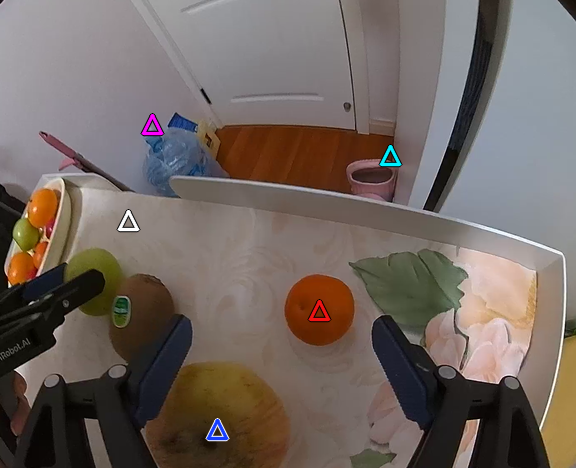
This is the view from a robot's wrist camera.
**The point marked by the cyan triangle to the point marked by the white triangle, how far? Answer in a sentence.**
Measured in 3D, the distance from the point marked by the cyan triangle to the point marked by the white triangle is 42.8 inches.

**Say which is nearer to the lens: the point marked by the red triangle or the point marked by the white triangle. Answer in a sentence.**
Comparing the point marked by the red triangle with the point marked by the white triangle, the nearer to the camera is the point marked by the red triangle.

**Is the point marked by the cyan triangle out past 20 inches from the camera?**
Yes

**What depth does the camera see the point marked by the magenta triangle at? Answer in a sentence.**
The point marked by the magenta triangle appears at a camera distance of 38.5 inches.

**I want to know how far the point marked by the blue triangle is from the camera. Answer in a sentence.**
The camera depth at the point marked by the blue triangle is 3.0 inches.

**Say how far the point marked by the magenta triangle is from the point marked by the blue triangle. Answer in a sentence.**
Between the point marked by the magenta triangle and the point marked by the blue triangle, the distance is 48.3 inches.

